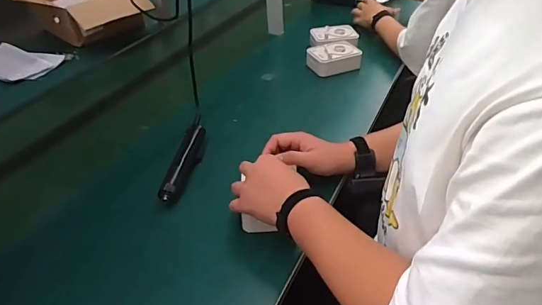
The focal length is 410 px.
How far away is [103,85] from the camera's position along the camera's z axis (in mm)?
1354

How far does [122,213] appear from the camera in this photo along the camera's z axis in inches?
34.22

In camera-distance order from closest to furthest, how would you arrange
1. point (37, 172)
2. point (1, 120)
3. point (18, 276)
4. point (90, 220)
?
point (18, 276), point (90, 220), point (37, 172), point (1, 120)

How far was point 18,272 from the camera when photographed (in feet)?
2.160

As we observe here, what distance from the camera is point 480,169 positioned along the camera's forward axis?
290mm

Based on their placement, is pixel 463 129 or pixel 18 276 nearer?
pixel 463 129

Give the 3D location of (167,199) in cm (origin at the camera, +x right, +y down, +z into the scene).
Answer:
(-17.7, 8.1, 70.1)

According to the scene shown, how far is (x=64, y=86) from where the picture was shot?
124.4 centimetres

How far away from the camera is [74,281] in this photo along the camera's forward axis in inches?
30.55

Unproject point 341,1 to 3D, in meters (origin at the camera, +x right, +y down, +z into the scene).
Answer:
(0.259, -0.547, 1.497)

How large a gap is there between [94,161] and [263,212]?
39.1cm

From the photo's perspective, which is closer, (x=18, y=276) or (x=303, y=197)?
(x=303, y=197)

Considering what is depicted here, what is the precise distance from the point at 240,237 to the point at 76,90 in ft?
2.915

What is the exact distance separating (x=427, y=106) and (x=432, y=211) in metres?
0.107

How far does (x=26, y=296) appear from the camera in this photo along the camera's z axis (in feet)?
2.227

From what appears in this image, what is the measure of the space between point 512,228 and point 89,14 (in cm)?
129.5

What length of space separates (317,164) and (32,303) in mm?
540

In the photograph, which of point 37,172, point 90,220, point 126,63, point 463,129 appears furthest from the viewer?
point 126,63

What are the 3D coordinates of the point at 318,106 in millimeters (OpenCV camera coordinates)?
(115, -111, 984)

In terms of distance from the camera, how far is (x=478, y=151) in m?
0.293

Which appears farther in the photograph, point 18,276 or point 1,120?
point 1,120

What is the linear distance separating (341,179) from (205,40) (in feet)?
2.315

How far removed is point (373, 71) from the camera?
1094 millimetres
